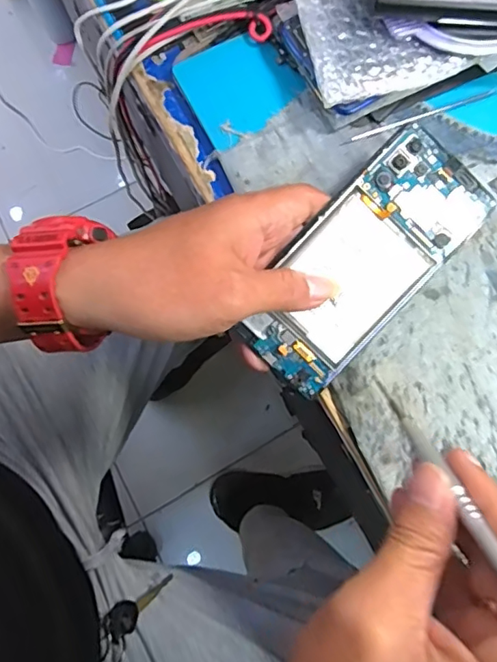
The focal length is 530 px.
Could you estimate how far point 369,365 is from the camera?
0.310 m

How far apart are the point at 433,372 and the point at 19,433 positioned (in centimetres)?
36.5

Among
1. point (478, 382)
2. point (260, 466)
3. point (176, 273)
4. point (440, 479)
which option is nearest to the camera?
point (440, 479)

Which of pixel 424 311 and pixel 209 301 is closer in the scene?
pixel 209 301

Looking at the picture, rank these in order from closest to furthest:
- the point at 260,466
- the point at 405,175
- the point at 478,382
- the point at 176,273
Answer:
1. the point at 176,273
2. the point at 405,175
3. the point at 478,382
4. the point at 260,466

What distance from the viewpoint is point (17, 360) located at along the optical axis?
0.498m

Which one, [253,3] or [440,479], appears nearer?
[440,479]

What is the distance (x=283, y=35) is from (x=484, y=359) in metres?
0.230

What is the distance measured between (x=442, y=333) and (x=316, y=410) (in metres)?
0.216

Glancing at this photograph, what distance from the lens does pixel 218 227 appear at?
25.4cm

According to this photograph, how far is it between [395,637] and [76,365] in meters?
0.396

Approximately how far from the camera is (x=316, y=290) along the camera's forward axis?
28.2 cm

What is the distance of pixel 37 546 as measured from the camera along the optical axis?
0.424 meters

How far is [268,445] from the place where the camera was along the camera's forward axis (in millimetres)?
1085

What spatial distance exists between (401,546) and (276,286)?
4.80 inches

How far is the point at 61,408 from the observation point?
51.9cm

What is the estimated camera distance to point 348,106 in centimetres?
29.3

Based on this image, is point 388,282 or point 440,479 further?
point 388,282

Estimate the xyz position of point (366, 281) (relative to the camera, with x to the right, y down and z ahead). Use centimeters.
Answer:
(6.6, -2.9, 29.5)

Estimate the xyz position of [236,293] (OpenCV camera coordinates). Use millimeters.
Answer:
(-5, -19, 252)

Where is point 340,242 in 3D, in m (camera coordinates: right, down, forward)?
(0.051, -0.050, 0.288)

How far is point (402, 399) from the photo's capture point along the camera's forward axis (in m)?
0.310

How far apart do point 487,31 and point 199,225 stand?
211 millimetres
